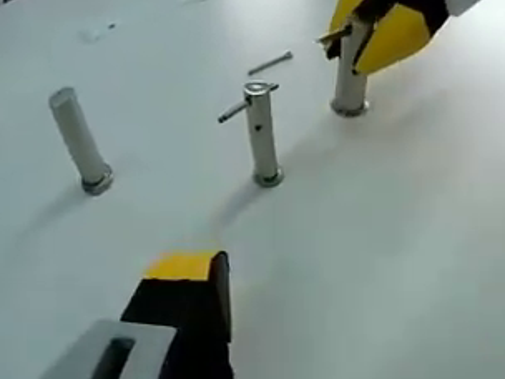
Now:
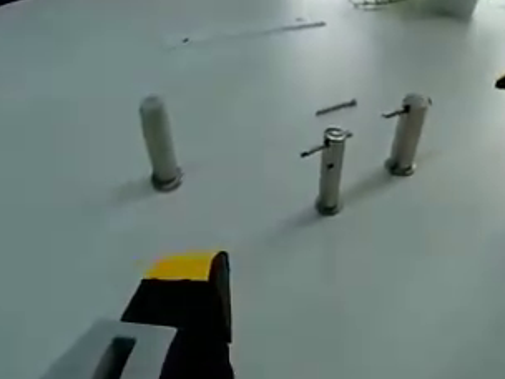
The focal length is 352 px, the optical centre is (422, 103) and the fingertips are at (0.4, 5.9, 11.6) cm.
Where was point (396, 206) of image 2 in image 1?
[347, 159]
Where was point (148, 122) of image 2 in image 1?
[63, 119]
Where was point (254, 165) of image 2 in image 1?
[185, 143]
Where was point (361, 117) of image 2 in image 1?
[298, 68]
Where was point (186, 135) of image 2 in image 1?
[113, 126]
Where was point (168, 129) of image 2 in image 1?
[83, 122]
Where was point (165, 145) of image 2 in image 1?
[84, 141]
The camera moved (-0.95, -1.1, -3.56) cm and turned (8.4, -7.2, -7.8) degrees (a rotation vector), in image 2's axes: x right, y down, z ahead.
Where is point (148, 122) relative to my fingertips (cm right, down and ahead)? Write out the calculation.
In image 1: (63, 119)
Lens distortion: too large to triangulate
Estimated depth ≈ 17.2 cm
Right of the camera ≈ -17.2 cm
Down from the camera ≈ 1.1 cm
Offset = (right, down, depth) - fingertips = (-17.2, 1.1, 17.2) - (0.4, 5.9, 11.6) = (-17.6, -4.8, 5.6) cm
Is that point where the fingertips would close? no
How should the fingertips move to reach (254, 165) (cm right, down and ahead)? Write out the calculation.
In image 1: (185, 143)
Lens distortion: too large to triangulate
Estimated depth ≈ 24.9 cm
Right of the camera ≈ -13.0 cm
Down from the camera ≈ 4.8 cm
Offset = (right, down, depth) - fingertips = (-13.0, 4.8, 24.9) - (0.4, 5.9, 11.6) = (-13.4, -1.1, 13.3) cm
Is that point where the fingertips would close? no
